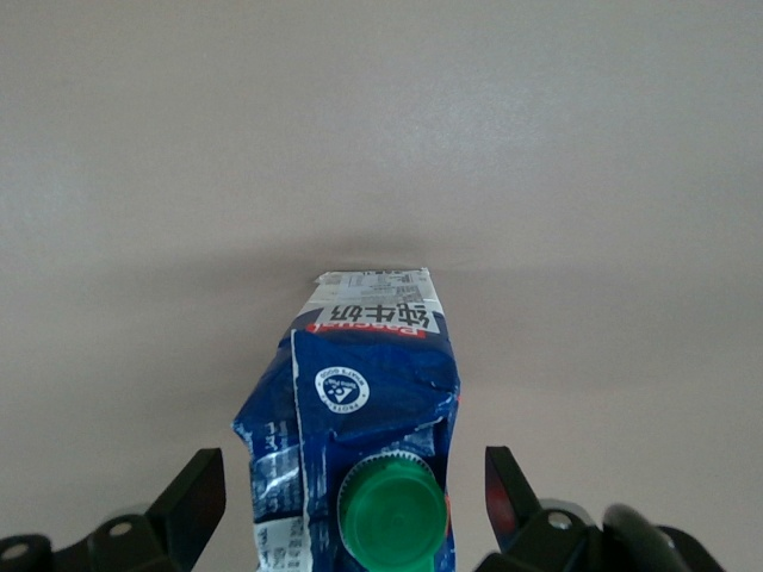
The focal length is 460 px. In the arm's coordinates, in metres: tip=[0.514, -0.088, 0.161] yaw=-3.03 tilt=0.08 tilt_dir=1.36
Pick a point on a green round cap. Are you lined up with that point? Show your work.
Green round cap: pixel (394, 509)
Where the gripper would land: (353, 455)
Error right in the image ~ 0.014 m
Error up in the image ~ 0.001 m
Image right, in the arm's axes = (cos(yaw), sin(yaw)) = (cos(-3.03), sin(-3.03)) = (-0.994, -0.111)
Image up, in the arm's axes = (-sin(yaw), cos(yaw)) = (0.111, -0.994)
Move = error right * image right + error up * image up = 0.014 * (-0.994, -0.111) + 0.001 * (0.111, -0.994) = (-0.014, -0.003) m
New position = tip + move = (0.514, -0.088) + (-0.014, -0.003) = (0.500, -0.091) m
Length of the move = sqrt((-0.014)**2 + (-0.003)**2) = 0.014 m
Lined up (within 0.02 m)? 0.014 < 0.02, so yes
